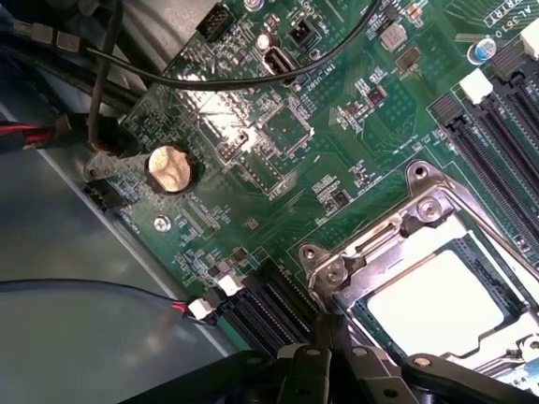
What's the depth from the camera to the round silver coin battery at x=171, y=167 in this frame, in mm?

about 158 mm

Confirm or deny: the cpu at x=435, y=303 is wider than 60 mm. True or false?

false

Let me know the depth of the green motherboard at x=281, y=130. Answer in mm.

about 148 mm

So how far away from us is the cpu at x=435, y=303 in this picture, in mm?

about 148 mm

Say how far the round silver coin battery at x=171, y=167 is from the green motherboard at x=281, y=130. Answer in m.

about 0.050 m

